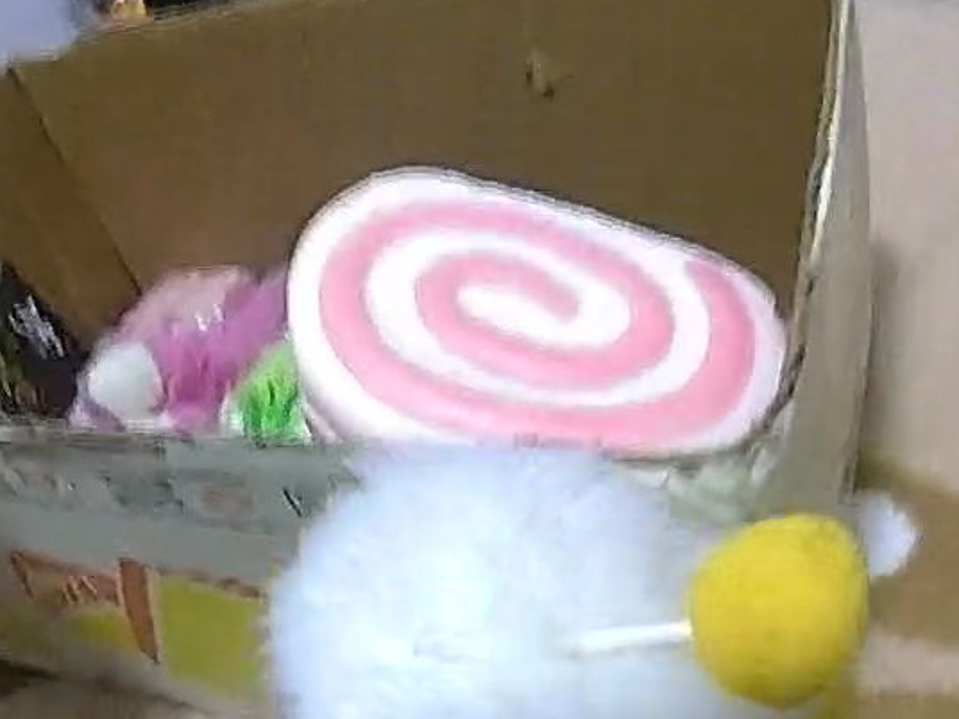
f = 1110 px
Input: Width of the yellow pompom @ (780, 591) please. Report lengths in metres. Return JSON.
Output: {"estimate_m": 0.015}
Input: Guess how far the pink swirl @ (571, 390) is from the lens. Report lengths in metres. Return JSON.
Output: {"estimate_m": 0.155}
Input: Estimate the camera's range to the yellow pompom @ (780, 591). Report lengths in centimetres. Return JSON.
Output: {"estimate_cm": 8.4}
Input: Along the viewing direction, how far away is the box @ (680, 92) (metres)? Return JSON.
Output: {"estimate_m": 0.247}
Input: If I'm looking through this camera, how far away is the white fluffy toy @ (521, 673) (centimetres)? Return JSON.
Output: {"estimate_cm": 9.3}
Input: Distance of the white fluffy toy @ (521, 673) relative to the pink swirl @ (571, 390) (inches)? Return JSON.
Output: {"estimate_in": 2.7}
